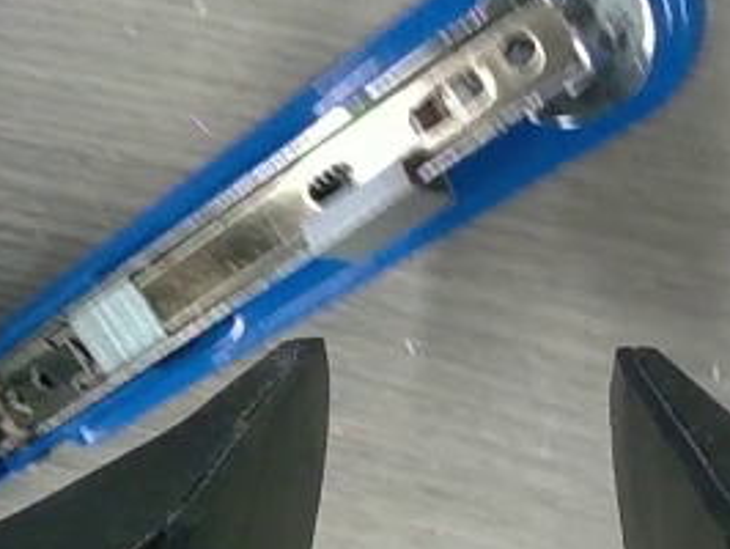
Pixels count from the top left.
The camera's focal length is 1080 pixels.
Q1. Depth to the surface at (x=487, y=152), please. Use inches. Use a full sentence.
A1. From the look of it, the surface at (x=487, y=152) is 6.8 inches from the camera.

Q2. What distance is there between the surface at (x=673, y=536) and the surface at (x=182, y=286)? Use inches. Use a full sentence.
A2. A straight line from the surface at (x=673, y=536) to the surface at (x=182, y=286) would be 4.0 inches long.

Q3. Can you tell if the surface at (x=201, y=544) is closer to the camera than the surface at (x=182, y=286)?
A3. yes

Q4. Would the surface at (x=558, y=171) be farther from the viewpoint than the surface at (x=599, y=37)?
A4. yes

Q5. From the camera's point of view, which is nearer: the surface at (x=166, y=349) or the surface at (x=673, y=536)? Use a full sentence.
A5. Comparing the surface at (x=166, y=349) and the surface at (x=673, y=536), the smaller distance from the camera belongs to the surface at (x=673, y=536).

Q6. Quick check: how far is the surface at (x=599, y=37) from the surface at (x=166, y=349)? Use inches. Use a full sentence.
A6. The surface at (x=599, y=37) and the surface at (x=166, y=349) sit about 3.6 inches from each other.

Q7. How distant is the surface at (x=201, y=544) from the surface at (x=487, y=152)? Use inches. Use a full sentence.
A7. A string stretched from the surface at (x=487, y=152) to the surface at (x=201, y=544) would measure 3.9 inches.

